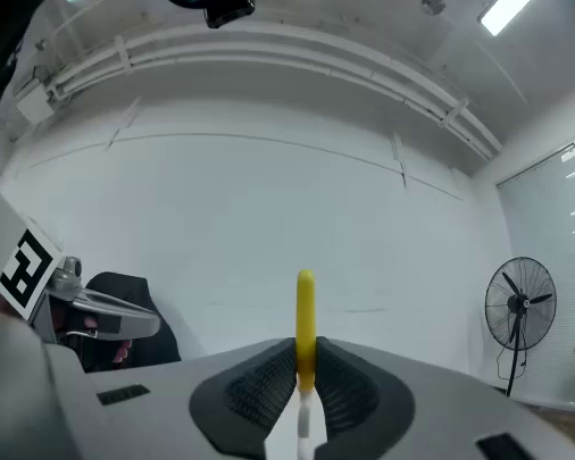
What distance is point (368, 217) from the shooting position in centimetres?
109.0

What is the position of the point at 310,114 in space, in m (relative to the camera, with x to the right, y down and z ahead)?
(0.181, -1.010, 1.363)

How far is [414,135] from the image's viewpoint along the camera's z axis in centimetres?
156.8

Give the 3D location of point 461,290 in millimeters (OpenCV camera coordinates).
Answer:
(1533, 492, 1017)

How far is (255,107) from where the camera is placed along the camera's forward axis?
130.2 centimetres

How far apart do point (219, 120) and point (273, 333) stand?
1.501 m

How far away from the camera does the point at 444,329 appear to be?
880mm

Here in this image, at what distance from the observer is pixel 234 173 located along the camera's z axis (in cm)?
106.6

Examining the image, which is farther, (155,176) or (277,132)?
(277,132)

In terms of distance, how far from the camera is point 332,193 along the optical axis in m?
1.110

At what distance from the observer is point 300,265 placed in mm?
928

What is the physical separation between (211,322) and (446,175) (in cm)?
251.0

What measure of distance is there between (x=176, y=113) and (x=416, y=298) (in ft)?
7.679

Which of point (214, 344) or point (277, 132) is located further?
point (277, 132)

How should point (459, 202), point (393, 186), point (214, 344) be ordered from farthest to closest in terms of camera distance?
point (459, 202)
point (393, 186)
point (214, 344)

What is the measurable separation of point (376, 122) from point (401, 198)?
0.903m

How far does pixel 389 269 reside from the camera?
98.6 centimetres

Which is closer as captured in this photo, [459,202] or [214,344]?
[214,344]

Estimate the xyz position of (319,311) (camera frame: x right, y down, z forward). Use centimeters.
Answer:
(17.2, 44.3, 85.4)

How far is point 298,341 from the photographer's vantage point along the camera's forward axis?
0.093m

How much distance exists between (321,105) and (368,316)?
5.872 ft

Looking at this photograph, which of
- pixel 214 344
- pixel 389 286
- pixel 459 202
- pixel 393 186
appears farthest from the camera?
pixel 459 202

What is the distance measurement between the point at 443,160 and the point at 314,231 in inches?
77.92
